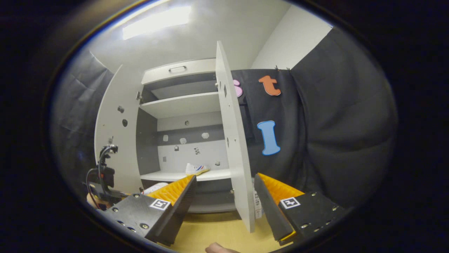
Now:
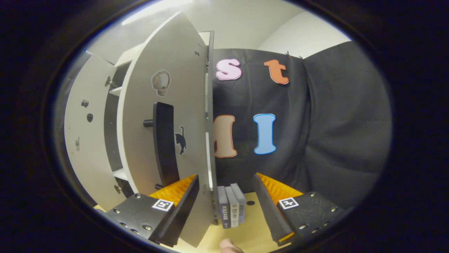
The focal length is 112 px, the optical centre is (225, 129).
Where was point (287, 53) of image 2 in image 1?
[276, 67]
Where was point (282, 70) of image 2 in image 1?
[274, 83]
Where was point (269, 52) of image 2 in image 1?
[261, 69]
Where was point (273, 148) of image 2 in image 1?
[278, 148]
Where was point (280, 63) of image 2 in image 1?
[271, 78]
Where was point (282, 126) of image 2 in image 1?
[282, 130]
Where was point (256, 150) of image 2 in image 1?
[264, 152]
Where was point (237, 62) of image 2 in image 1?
[237, 82]
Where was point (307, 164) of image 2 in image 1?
[311, 159]
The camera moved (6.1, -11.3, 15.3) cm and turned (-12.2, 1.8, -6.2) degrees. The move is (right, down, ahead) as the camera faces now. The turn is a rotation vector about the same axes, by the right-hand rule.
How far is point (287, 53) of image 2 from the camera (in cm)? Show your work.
Match in image 1: (276, 67)
Lens distortion: too large to triangulate
Depth ≈ 78.0 cm
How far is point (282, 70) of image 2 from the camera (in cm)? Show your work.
Match in image 1: (274, 83)
Lens distortion: too large to triangulate
Depth ≈ 76.1 cm
